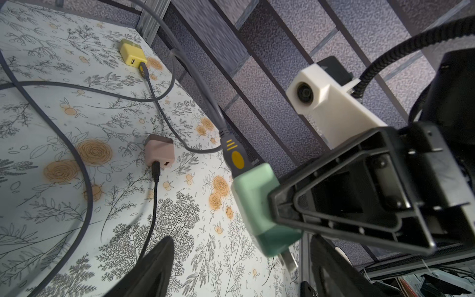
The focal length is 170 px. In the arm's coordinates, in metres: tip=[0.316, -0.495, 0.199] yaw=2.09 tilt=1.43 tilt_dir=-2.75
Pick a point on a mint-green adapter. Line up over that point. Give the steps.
Mint-green adapter: pixel (257, 206)
Where the gripper would land: (240, 242)
Error right in the image ≈ -0.004 m
Error up in the image ≈ 0.011 m
Image right, in the arm's axes = (cos(yaw), sin(yaw)) = (cos(2.09), sin(2.09)) = (-0.496, 0.868)
Image up, in the arm's axes = (-sin(yaw), cos(yaw)) = (-0.868, -0.496)
Move = error right * image right + error up * image up = -0.004 * (-0.496, 0.868) + 0.011 * (-0.868, -0.496) = (-0.008, -0.009) m
New position = tip + move = (0.316, -0.495) + (-0.008, -0.009) = (0.308, -0.504) m
Length of the move = sqrt((-0.008)^2 + (-0.009)^2) = 0.012 m
Already lined up (within 0.02 m)? 0.012 < 0.02, so yes
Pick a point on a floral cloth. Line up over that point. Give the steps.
Floral cloth: pixel (51, 206)
Where the gripper would land: (240, 242)
Error right in the image ≈ -0.114 m
Error up in the image ≈ 0.058 m
Image right, in the arm's axes = (cos(yaw), sin(yaw)) = (cos(2.09), sin(2.09)) = (-0.496, 0.868)
Image up, in the arm's axes = (-sin(yaw), cos(yaw)) = (-0.868, -0.496)
Move = error right * image right + error up * image up = -0.114 * (-0.496, 0.868) + 0.058 * (-0.868, -0.496) = (0.006, -0.128) m
New position = tip + move = (0.316, -0.495) + (0.006, -0.128) = (0.322, -0.623) m
Length of the move = sqrt(0.006^2 + (-0.128)^2) = 0.128 m
Already lined up (within 0.02 m)? 0.128 >= 0.02, so no
